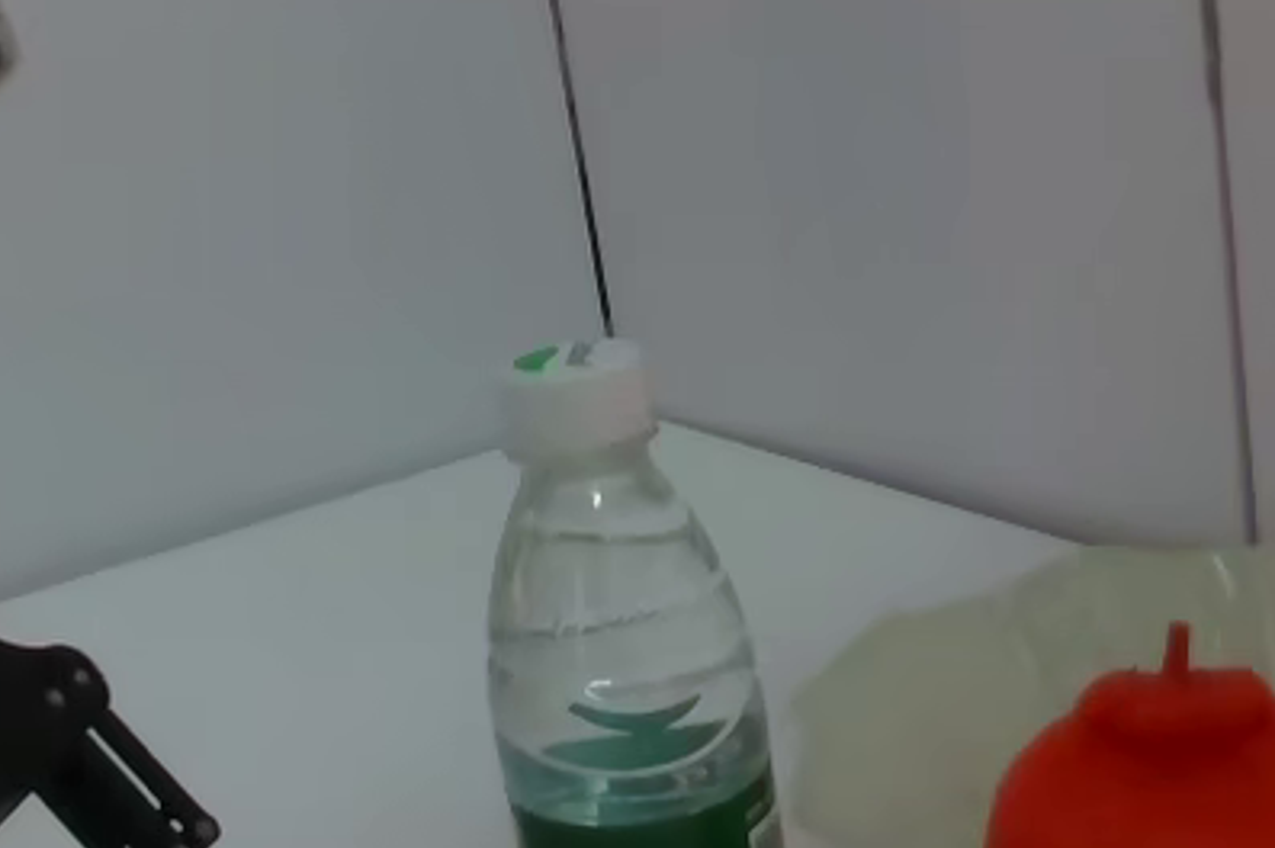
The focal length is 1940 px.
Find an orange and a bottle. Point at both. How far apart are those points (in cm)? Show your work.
Orange: at (1157, 823), depth ≈ 43.7 cm
Bottle: at (643, 811), depth ≈ 41.7 cm
Offset in the image plane ≈ 11.7 cm
Depth offset = 43.7 - 41.7 = 2.0 cm
Distance = √(offset in the image plane² + depth offset²) = √(11.7² + 2.0²) = 11.9 cm
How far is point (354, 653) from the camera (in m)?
0.778
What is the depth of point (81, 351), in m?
0.935
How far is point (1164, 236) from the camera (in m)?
0.682
